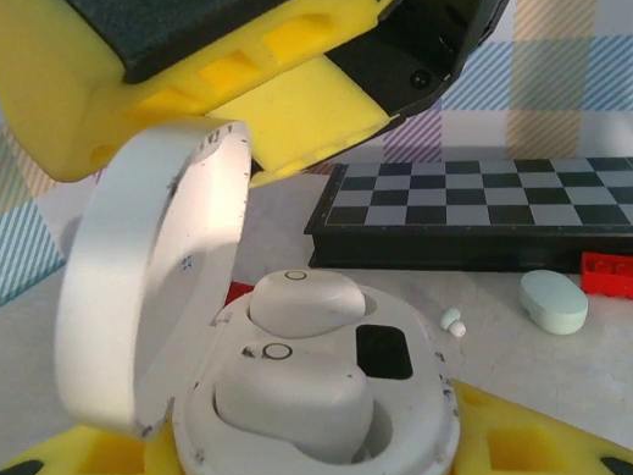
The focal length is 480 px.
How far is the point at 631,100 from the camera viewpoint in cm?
56.9

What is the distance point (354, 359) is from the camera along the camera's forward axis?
0.072 meters

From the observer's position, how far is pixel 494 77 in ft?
2.036

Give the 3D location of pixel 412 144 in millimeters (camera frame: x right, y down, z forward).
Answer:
(144, -138, 712)

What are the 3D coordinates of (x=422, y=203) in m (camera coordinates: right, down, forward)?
(0.111, -0.036, 0.503)

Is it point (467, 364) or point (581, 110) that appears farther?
point (581, 110)

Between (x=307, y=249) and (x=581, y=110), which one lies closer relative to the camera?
(x=307, y=249)

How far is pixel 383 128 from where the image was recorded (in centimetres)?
14.4

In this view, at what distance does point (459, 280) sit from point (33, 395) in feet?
1.240

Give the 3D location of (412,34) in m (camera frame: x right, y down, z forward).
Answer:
(0.027, -0.057, 0.133)

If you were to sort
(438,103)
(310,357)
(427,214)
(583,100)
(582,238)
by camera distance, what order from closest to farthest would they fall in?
(310,357), (582,238), (427,214), (583,100), (438,103)

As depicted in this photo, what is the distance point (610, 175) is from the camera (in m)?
0.506

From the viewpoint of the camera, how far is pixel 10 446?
1.125 ft

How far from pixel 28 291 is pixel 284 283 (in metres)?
0.544

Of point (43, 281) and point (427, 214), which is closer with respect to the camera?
point (427, 214)

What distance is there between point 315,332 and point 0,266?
1.849ft

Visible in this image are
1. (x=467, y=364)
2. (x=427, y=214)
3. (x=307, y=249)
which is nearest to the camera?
(x=467, y=364)

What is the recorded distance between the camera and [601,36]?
0.550m

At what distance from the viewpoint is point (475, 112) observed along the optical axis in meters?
0.653

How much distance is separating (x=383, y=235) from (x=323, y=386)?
410 millimetres

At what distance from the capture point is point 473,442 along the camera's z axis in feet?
0.209

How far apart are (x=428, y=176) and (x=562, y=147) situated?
21.0cm

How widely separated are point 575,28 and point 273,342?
634 mm
